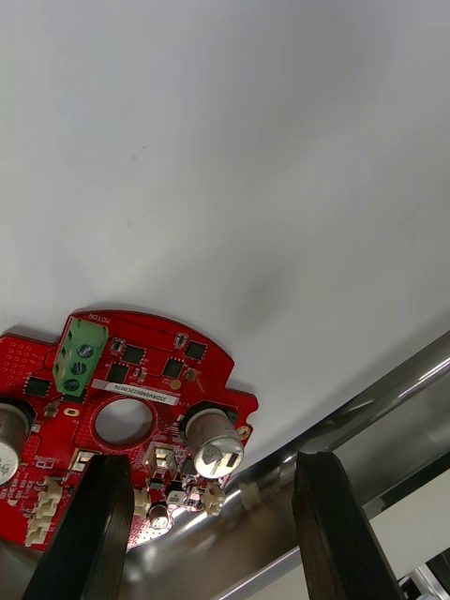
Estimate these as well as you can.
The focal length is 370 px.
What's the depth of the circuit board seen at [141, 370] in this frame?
Somewhere near 4.4 inches.
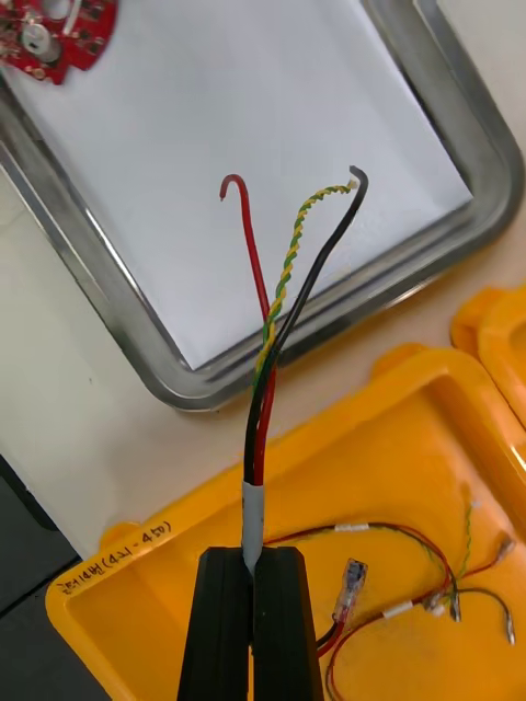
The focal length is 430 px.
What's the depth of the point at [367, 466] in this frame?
Somewhere near 11.9 inches.
